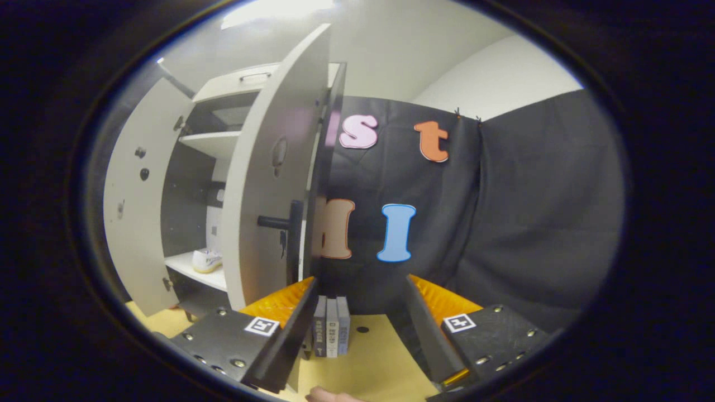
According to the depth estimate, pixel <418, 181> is 89.4 cm from the camera.
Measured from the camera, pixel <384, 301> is 88.1 cm away.
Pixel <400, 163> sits 88.8 cm from the camera.
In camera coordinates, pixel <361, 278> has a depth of 86.8 cm.
